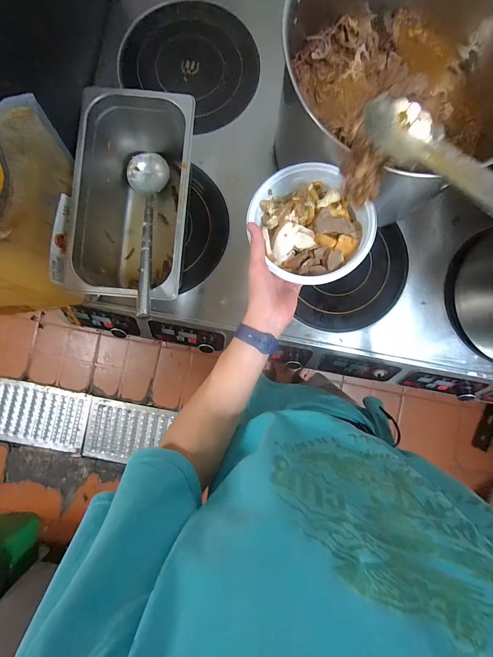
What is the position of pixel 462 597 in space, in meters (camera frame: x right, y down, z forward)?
(0.135, 0.169, 0.187)

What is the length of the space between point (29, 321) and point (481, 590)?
1757 mm

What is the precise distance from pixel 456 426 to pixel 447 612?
1.53 meters

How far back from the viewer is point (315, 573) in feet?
0.62

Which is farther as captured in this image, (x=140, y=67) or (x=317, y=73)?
(x=140, y=67)

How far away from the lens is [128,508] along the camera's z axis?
0.27m

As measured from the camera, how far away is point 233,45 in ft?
2.00

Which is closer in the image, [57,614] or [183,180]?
[57,614]

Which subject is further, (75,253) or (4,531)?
(4,531)

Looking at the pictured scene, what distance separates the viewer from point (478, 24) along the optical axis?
0.46 meters

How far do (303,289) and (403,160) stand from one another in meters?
0.32

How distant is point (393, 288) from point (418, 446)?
115.2cm

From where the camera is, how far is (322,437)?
354 mm

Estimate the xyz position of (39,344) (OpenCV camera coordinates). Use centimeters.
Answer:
(-102.0, 7.7, 146.5)

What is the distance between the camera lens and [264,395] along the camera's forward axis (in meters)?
0.49

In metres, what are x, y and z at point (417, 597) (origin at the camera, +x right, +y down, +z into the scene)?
(0.108, 0.169, 0.187)

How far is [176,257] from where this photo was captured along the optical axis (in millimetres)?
450

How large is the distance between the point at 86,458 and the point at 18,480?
0.32 meters

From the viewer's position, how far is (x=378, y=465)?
313 millimetres

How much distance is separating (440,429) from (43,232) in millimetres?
1682

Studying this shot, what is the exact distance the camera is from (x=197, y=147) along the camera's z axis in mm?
666

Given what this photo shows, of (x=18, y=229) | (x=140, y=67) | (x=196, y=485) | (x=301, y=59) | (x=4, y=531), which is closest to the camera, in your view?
(x=196, y=485)

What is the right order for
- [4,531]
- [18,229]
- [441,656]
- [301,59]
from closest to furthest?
[441,656], [18,229], [301,59], [4,531]
